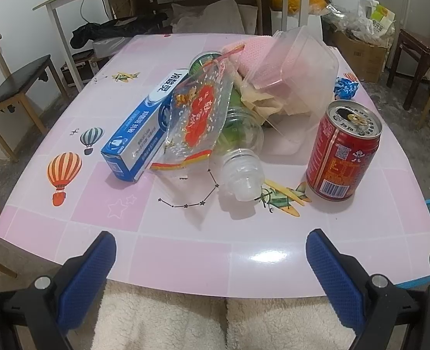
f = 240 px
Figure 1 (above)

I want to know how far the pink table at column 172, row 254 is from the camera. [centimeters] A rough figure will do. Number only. 22
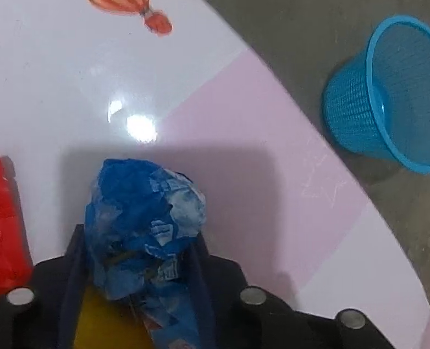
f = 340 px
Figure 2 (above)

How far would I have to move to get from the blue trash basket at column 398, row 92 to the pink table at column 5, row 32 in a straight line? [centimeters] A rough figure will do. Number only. 70
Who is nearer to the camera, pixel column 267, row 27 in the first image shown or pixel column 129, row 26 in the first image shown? pixel column 129, row 26 in the first image shown
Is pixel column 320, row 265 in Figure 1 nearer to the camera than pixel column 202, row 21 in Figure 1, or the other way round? pixel column 320, row 265 in Figure 1
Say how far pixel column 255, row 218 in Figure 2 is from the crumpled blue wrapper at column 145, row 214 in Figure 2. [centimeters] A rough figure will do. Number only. 6
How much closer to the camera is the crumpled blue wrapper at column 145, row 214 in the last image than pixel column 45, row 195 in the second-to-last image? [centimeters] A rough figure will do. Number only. 17
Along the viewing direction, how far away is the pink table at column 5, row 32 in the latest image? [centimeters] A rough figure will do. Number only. 12
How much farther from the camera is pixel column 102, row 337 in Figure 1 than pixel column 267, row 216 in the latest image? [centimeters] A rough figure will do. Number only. 4
